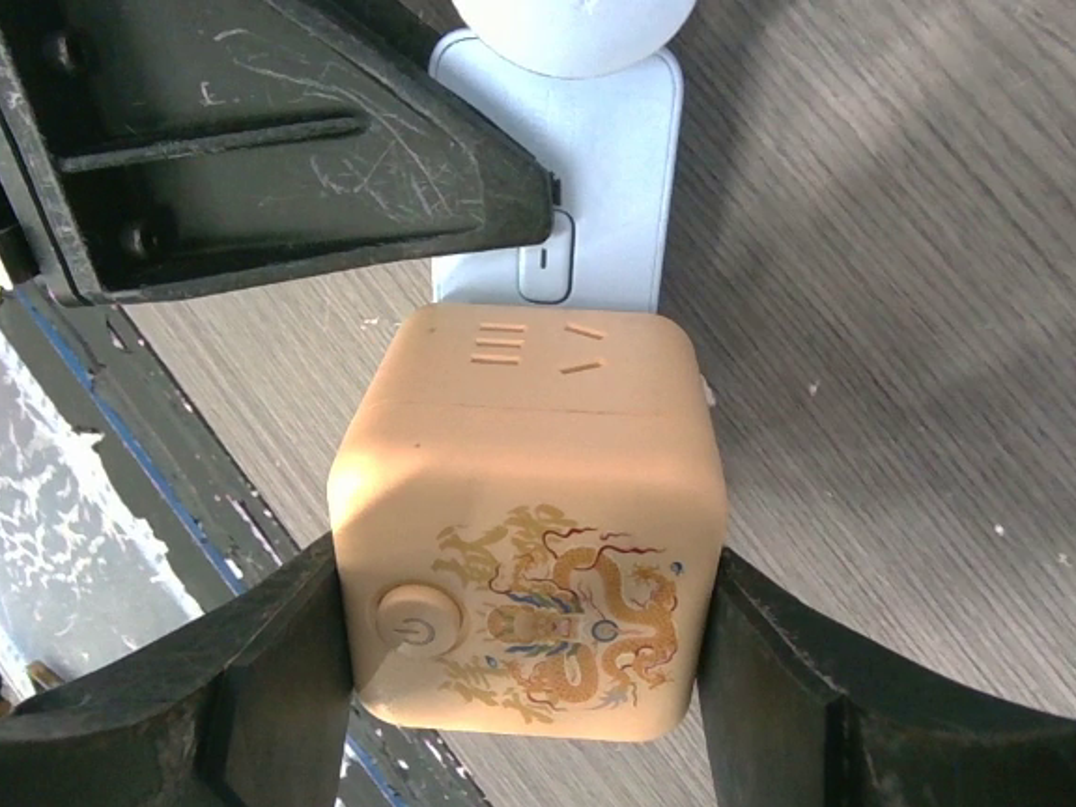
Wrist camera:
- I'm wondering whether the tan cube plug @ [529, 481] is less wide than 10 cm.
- Yes
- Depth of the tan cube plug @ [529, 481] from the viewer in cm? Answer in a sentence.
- The camera sees the tan cube plug @ [529, 481] at a depth of 10.8 cm.
